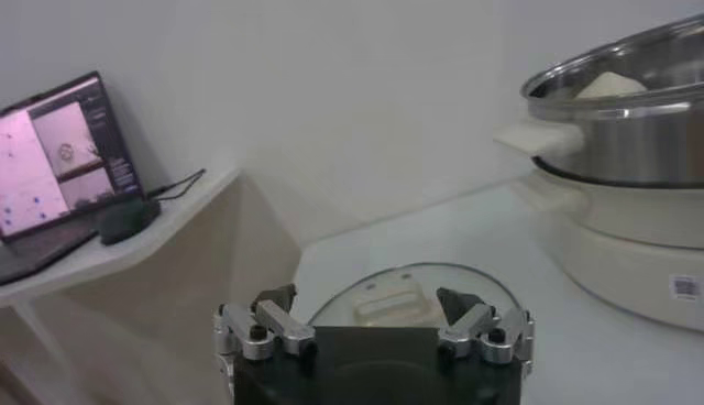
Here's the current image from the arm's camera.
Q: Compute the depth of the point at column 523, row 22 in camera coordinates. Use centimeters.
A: Around 58.5 cm
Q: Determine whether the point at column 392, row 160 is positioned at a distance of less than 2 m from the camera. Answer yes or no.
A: Yes
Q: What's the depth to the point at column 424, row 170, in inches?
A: Around 27.4 in
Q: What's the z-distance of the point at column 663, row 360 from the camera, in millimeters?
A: Around 305 mm
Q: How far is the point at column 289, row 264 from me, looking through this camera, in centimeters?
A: Around 78.8 cm
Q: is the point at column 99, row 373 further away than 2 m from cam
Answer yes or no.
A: No
